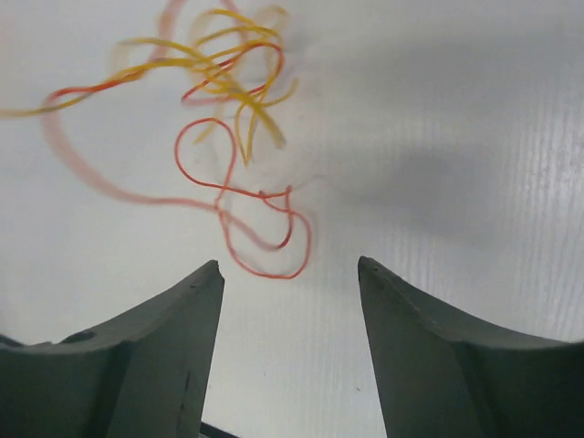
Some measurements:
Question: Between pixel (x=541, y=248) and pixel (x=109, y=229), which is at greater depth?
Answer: Pixel (x=109, y=229).

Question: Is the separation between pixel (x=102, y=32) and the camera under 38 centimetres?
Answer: Yes.

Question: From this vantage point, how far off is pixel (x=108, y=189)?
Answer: 30.7 centimetres.

